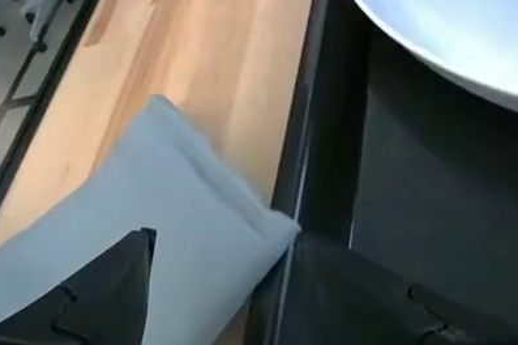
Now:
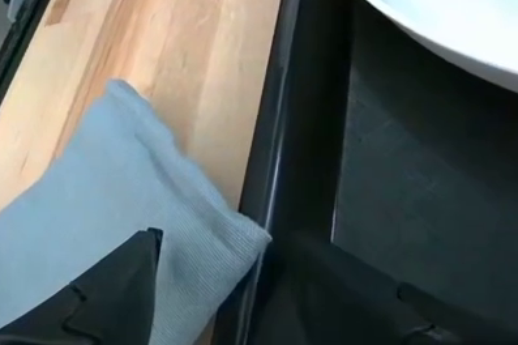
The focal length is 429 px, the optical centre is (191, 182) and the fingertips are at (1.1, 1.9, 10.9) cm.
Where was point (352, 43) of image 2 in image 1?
[370, 65]
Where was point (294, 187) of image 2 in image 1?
[320, 188]
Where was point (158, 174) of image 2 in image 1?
[198, 176]
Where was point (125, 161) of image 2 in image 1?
[167, 165]
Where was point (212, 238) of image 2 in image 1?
[246, 229]
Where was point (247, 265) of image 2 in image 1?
[279, 251]
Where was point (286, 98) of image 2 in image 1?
[311, 112]
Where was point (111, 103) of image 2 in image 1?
[152, 116]
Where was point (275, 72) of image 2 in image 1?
[302, 90]
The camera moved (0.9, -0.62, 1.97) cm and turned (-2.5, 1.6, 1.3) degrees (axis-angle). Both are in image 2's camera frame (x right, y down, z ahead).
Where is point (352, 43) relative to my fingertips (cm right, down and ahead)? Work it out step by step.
Match in image 1: (370, 65)
Lens distortion: small
Corrected for the turn = (370, 65) rotated by (2.5, -1.6, -1.3) degrees = (355, 42)
Shift in x = 355 - 352 = 3 px, too small to triangulate
Depth ≈ 15.6 cm
Right of the camera = (x - centre x) * depth / focal length = (352 - 191) * 15.6 / 429 = 5.9 cm
Down from the camera = (y - centre y) * depth / focal length = (43 - 182) * 15.6 / 429 = -5.1 cm
Offset = (right, down, depth) - fingertips = (5.9, -5.1, 15.6) - (1.1, 1.9, 10.9) = (4.8, -7.0, 4.7) cm
Is that point where the fingertips would close? no
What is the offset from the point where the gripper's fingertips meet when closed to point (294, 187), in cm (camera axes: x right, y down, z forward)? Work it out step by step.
Match in image 1: (320, 188)
Lens distortion: small
Corrected for the turn = (320, 188) rotated by (2.5, -1.6, -1.3) degrees = (307, 167)
Shift in y = 167 - 187 = -20 px
Pixels from centre = 167 - 182 = -15 px
Depth = (focal length * move down - pixels from centre * move ahead) / shift = (429 * (-0.62) - (-15) * 1.97) / (-20) = (-265.98 - (-29.55)) / (-20) = -236.43 / (-20) = 11.8 cm
Right of the camera = (x - centre x) * depth / focal length = (294 - 191) * 11.8 / 429 = 2.8 cm
Down from the camera = (y - centre y) * depth / focal length = (187 - 182) * 11.8 / 429 = 0.1 cm
Offset = (right, down, depth) - fingertips = (2.8, 0.1, 11.8) - (1.1, 1.9, 10.9) = (1.7, -1.8, 0.9) cm
Is that point where the fingertips would close? maybe
